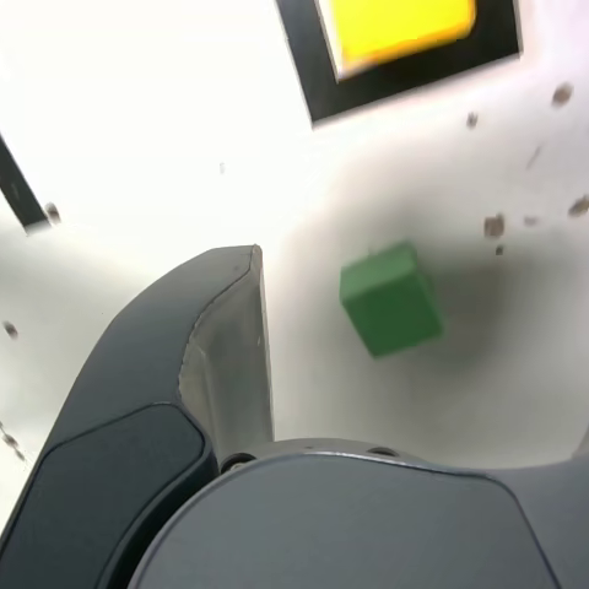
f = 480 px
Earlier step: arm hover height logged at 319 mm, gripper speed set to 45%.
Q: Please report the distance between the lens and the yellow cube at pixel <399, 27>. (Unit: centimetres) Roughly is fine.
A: 20
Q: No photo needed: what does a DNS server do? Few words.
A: Translates domain names to IP addresses
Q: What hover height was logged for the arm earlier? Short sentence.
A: The arm's hover height was logged at 319 mm.
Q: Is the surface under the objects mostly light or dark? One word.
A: Light
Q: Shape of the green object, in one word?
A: Cube
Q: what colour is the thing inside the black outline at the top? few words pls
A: Bright yellow
